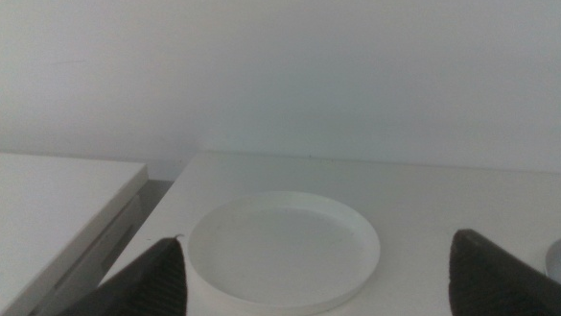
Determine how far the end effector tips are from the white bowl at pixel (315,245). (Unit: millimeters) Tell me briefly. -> Distance is 329 mm.
